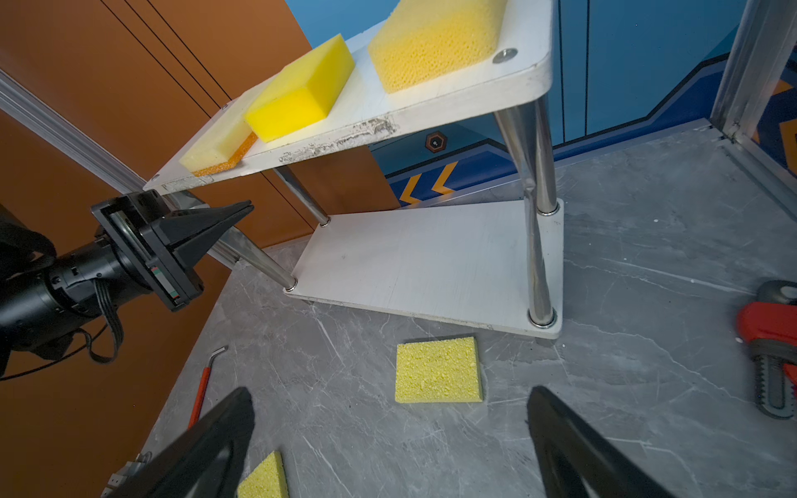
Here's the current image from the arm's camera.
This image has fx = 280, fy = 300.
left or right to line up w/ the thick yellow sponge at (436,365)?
Right!
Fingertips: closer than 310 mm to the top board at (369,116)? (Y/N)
Y
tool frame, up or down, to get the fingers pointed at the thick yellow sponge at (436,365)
It's down in the gripper's frame.
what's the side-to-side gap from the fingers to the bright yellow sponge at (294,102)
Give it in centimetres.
Should be 7.1 cm to the left.
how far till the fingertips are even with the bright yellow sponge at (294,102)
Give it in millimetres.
Close to 160 mm.
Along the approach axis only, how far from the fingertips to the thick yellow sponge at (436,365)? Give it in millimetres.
About 229 mm.
